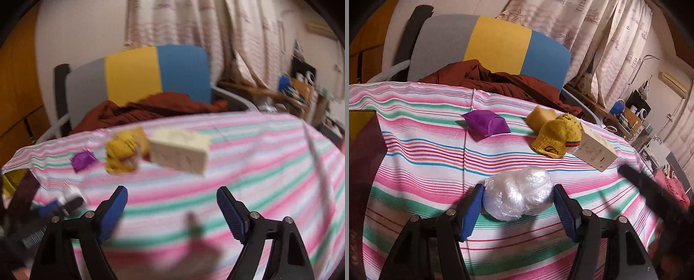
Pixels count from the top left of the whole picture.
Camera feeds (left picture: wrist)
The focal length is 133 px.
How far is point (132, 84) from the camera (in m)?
0.789
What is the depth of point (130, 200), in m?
0.175
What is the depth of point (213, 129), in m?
0.335
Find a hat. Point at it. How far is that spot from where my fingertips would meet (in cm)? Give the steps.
Where the fingertips would meet: at (172, 187), depth ≈ 12.9 cm
Hat: at (123, 153), depth ≈ 19.3 cm
Ahead = object depth - fingertip depth = 19.3 - 12.9 = 6.4 cm
Right of the fingertips ≈ -7.5 cm
Down from the fingertips ≈ -3.2 cm
Total distance = sqrt(ahead^2 + right^2 + down^2) = sqrt(6.4^2 + (-7.5)^2 + (-3.2)^2) = 10.4 cm
